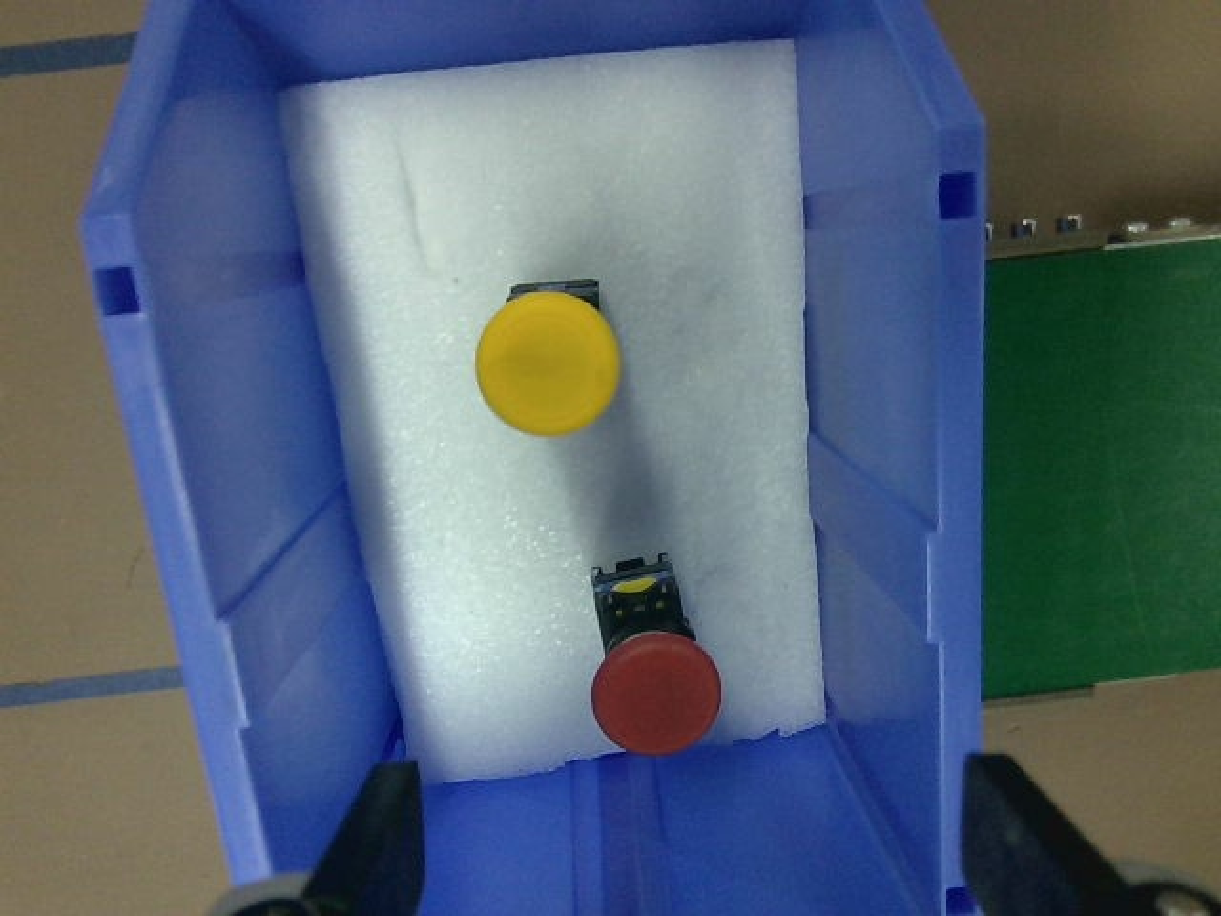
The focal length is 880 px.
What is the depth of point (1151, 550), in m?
0.298
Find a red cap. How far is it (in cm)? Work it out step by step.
Pixel: (659, 682)
Edge pixels: (592, 693), (720, 693)
Apparent size = 720 - 592 = 128 px
Physical size ~ 3.7 cm
Depth = focal length * physical size / apparent size = 880 * 3.7 / 128 = 25.4 cm
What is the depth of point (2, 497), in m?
0.342
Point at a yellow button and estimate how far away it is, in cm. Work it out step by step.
Pixel: (548, 352)
Edge pixels: (477, 363), (619, 363)
Apparent size = 619 - 477 = 142 px
Physical size ~ 3.7 cm
Depth = focal length * physical size / apparent size = 880 * 3.7 / 142 = 22.9 cm
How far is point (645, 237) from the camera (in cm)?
30.2
